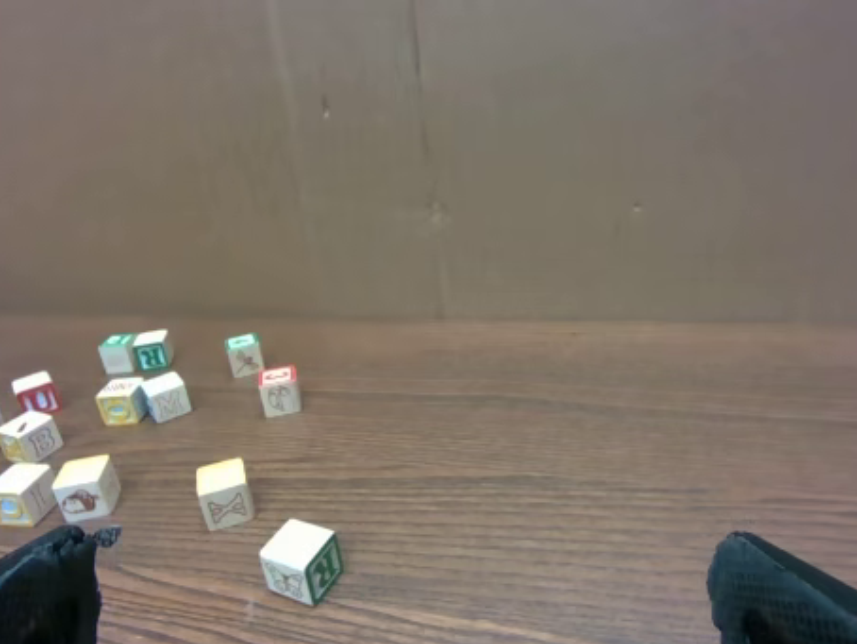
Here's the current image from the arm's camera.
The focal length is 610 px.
<question>Which way does the plain cube near x=87, y=488 slide in the picture if it's pulled away from the pale wooden cube near x=301, y=554, right or left?</question>
<answer>Left</answer>
<question>To line the pale wooden cube near x=301, y=554 up horizontally with the yellow-faced cube near x=119, y=397 in the image, which way should it slide, left or right?</question>
<answer>Left</answer>
<question>Viewed in portrait after a clockwise quarter-turn, does the plain cube near x=87, y=488 lie toward the bottom or top?</question>
<answer>Top</answer>
<question>First claim: the yellow-faced cube near x=119, y=397 is not nearer the camera than the pale wooden cube near x=301, y=554. Second claim: the pale wooden cube near x=301, y=554 is not nearer the camera than the yellow-faced cube near x=119, y=397. Which is mistaken, the first claim or the second claim?</question>
<answer>The second claim</answer>
<question>If the image is covered over from the top downward, is the pale wooden cube near x=301, y=554 hidden before the yellow-faced cube near x=119, y=397?</question>
<answer>No</answer>
<question>First claim: the yellow-faced cube near x=119, y=397 is nearer the camera than the pale wooden cube near x=301, y=554. Second claim: the pale wooden cube near x=301, y=554 is nearer the camera than the yellow-faced cube near x=119, y=397. Which is false, the first claim or the second claim?</question>
<answer>The first claim</answer>
